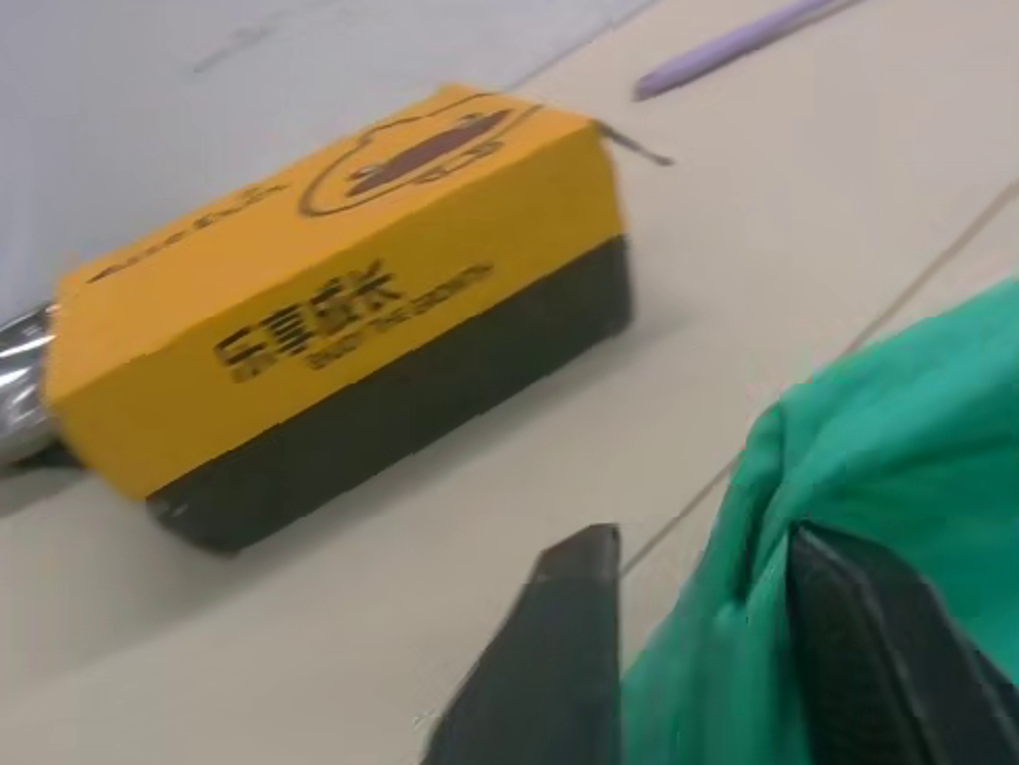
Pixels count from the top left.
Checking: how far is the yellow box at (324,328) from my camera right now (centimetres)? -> 27.5
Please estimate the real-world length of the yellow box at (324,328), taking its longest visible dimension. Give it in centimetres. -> 20.3
